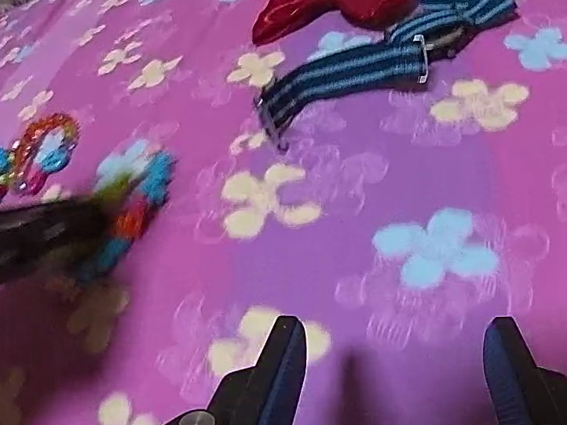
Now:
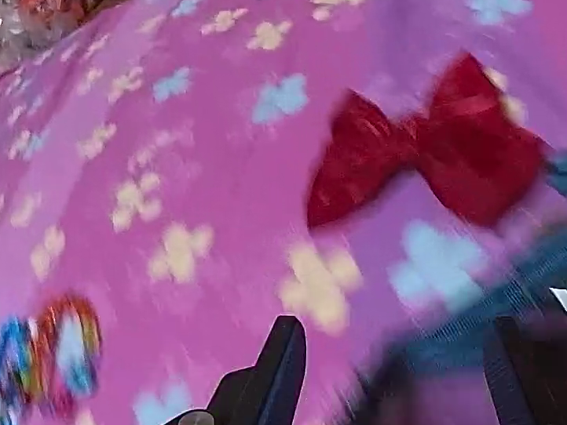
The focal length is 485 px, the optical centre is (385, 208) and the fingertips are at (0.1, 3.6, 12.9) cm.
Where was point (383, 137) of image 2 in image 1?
out of view
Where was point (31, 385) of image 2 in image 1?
[7, 179]
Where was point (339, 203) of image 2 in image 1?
[278, 23]
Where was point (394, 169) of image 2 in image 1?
[316, 3]
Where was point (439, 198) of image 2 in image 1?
[346, 15]
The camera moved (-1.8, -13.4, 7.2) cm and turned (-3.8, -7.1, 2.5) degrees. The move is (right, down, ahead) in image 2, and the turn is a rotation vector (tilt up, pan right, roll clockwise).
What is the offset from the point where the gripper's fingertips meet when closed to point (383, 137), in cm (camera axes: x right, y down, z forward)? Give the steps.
In image 1: out of view, so can't triangulate
Depth ≈ 21.7 cm
Right of the camera = (x - centre x) · depth / focal length = (383 - 385) · 21.7 / 485 = -0.1 cm
Down from the camera = (y - centre y) · depth / focal length = (137 - 208) · 21.7 / 485 = -3.2 cm
From the fingertips = (right, down, depth) - fingertips = (-0.1, -3.2, 21.7) - (0.1, 3.6, 12.9) = (-0.2, -6.8, 8.8) cm
If I closed now, would that point be between the fingertips? no
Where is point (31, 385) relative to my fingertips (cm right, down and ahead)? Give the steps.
In image 1: (7, 179)
Lens distortion: too large to triangulate
Depth ≈ 22.2 cm
Right of the camera ≈ -21.6 cm
Down from the camera ≈ 10.8 cm
From the fingertips = (right, down, depth) - fingertips = (-21.6, 10.8, 22.2) - (0.1, 3.6, 12.9) = (-21.7, 7.2, 9.3) cm
If I closed now, would that point be between the fingertips? no
